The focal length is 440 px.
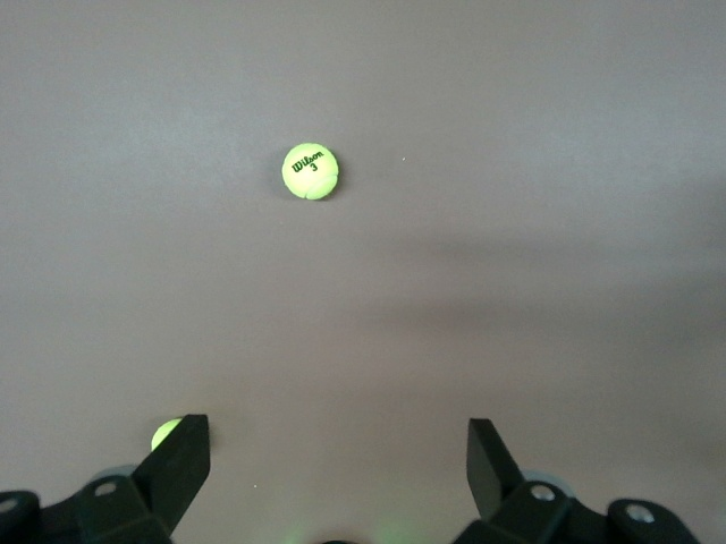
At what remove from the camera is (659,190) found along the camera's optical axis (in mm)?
611

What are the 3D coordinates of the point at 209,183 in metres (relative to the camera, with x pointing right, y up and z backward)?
(-0.206, 0.123, -0.575)

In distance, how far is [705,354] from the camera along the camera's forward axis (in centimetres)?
66.3

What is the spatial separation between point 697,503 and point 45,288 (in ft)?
3.422

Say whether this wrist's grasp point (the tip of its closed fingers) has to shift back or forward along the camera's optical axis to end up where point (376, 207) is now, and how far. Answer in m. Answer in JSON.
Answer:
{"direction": "forward", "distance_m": 0.429}

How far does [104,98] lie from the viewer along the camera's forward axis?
1.800 ft

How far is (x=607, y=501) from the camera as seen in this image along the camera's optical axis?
70.2cm

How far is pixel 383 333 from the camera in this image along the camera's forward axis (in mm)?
628

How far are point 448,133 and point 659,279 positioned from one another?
14.86 inches

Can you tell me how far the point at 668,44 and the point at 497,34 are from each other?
0.230 m

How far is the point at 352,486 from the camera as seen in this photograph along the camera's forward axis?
0.672 m

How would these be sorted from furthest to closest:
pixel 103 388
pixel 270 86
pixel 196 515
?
pixel 196 515, pixel 103 388, pixel 270 86

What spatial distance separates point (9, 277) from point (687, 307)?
0.959 metres

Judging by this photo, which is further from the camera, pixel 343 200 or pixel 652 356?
pixel 652 356

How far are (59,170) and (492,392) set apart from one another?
2.193ft

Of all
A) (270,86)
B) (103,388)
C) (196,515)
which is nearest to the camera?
(270,86)

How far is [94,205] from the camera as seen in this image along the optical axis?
573 mm

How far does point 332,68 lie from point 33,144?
1.289 feet

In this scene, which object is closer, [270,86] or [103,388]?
[270,86]

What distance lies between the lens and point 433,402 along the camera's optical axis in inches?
25.70

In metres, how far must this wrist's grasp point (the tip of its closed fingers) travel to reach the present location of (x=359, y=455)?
0.540

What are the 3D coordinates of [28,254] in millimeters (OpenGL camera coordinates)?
(-449, 30, -580)

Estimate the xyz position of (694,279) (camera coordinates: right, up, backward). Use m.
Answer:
(0.482, -0.004, -0.639)

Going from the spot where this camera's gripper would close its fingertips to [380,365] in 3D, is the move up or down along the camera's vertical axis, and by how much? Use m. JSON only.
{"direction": "down", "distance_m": 0.066}

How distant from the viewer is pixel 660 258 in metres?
0.630

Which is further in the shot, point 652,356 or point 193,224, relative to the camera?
point 652,356

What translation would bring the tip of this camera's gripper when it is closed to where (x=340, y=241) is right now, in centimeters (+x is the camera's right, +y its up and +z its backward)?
(-2.5, 11.0, -43.6)
